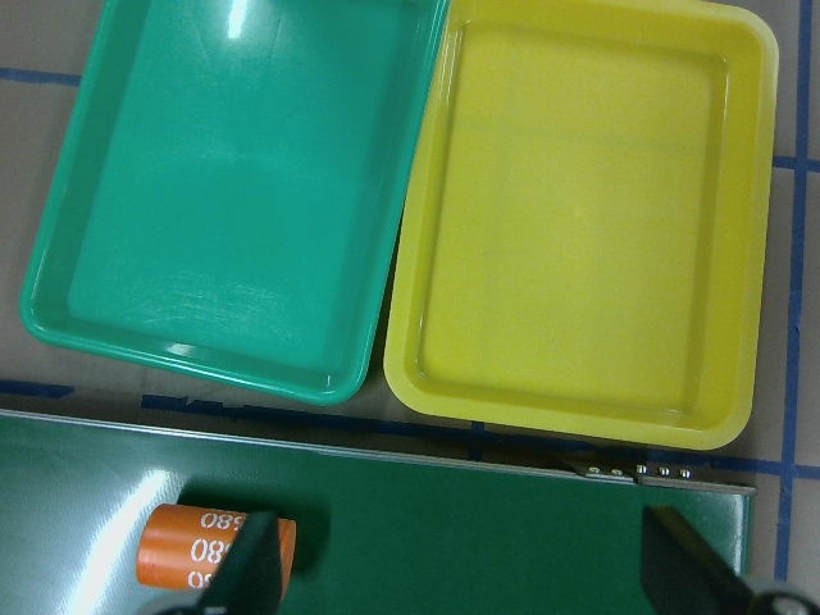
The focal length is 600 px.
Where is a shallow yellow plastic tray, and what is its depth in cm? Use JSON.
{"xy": [579, 274], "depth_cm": 45.0}
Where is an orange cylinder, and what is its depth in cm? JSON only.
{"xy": [186, 541], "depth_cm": 34.0}
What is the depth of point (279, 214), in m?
0.45
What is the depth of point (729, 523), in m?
0.37
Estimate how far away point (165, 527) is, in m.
0.34
